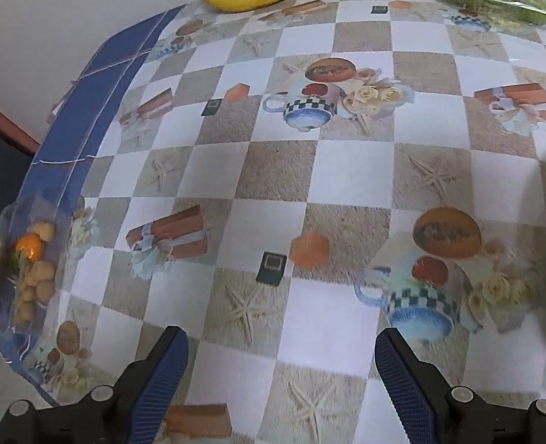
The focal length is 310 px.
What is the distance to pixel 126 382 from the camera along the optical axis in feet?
0.243

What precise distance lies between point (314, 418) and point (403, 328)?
0.285ft

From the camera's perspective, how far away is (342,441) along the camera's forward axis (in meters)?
0.170

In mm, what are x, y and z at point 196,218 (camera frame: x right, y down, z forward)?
(-70, -4, 283)

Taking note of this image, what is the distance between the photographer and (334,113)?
0.904 feet

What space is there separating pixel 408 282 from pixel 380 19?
312 mm

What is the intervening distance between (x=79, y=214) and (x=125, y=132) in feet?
0.413

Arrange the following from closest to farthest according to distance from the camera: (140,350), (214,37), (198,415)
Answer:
(198,415) < (140,350) < (214,37)

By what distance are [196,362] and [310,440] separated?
4.27 inches

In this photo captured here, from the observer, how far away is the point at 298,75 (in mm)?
310

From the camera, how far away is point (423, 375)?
0.077 metres

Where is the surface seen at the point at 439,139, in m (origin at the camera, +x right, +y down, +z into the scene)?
(0.139, -0.071, 0.231)

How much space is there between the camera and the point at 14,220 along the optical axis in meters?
0.356

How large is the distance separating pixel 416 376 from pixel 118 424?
0.084 metres

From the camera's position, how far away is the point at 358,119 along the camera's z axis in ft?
0.868

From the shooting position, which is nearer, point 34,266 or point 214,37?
point 34,266

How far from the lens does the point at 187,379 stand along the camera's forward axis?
22.5 cm

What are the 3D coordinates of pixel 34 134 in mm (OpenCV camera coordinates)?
(-1108, -434, 1109)

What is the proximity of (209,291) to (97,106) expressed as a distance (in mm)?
414

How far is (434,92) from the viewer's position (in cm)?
24.9

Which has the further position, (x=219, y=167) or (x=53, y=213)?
(x=53, y=213)

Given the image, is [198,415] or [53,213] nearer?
[198,415]

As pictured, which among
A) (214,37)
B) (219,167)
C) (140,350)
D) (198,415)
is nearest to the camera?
(198,415)
